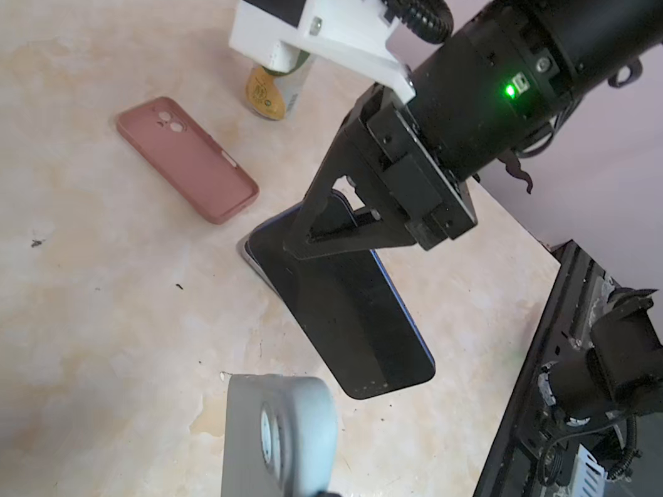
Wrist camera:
* **the pink-cased phone actual length:** 0.16 m.
* **the pink-cased phone distance from viewpoint:** 0.45 m.
